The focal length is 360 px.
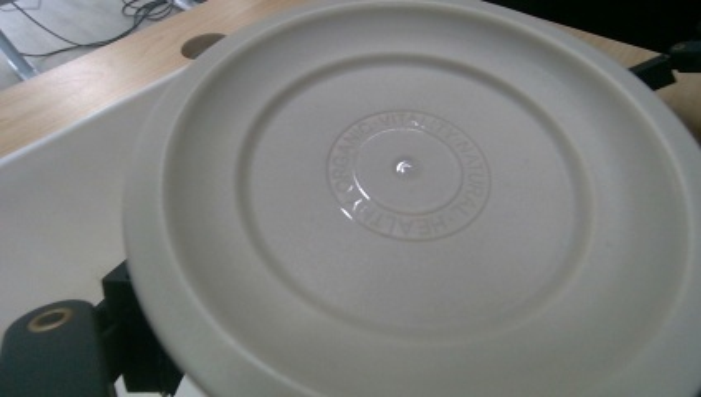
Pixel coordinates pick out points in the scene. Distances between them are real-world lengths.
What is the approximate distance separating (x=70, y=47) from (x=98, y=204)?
6.065ft

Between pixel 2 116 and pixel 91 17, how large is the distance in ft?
5.97

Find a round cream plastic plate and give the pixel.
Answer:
(414,189)

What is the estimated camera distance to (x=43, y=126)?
0.940 ft

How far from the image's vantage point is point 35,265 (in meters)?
0.15

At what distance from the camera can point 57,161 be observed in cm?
14.1

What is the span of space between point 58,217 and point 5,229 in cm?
1.6

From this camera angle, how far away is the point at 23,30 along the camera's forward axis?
1576mm

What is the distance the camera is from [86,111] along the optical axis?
29.6cm

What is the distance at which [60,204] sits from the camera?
15.0 cm

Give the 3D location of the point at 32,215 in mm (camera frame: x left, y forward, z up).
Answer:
(128, 144, -7)

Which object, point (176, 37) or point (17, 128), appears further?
point (176, 37)

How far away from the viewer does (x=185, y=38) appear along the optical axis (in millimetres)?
361

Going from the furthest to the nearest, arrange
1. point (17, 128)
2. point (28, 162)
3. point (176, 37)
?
point (176, 37)
point (17, 128)
point (28, 162)

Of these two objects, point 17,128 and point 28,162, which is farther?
point 17,128

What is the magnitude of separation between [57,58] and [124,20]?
0.34 m

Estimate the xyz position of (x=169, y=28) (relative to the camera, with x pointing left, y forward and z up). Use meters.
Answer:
(0.190, 0.374, 0.179)

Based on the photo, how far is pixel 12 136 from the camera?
0.28m
